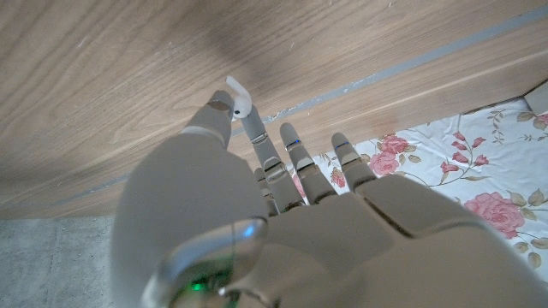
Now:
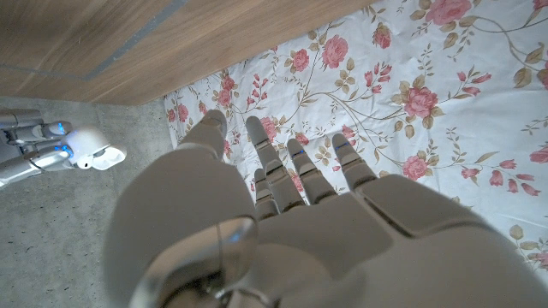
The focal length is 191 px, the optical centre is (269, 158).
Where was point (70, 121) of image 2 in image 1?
[19, 242]
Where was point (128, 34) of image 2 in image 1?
[110, 178]
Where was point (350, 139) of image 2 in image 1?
hidden
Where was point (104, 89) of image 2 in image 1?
[72, 209]
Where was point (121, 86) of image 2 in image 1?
[92, 206]
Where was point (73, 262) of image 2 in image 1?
out of view
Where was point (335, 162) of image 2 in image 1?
hidden
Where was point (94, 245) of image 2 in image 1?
out of view
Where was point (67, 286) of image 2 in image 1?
out of view
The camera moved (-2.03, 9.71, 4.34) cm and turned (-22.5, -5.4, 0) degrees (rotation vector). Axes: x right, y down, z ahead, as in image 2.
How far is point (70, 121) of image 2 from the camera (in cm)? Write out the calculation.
In image 1: (19, 242)
Lens distortion: small, but non-square pixels can throw off triangulation
Depth by eye ≈ 64.2 cm
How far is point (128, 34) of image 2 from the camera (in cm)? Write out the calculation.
In image 1: (110, 178)
Lens distortion: small, but non-square pixels can throw off triangulation
Depth by eye ≈ 36.9 cm
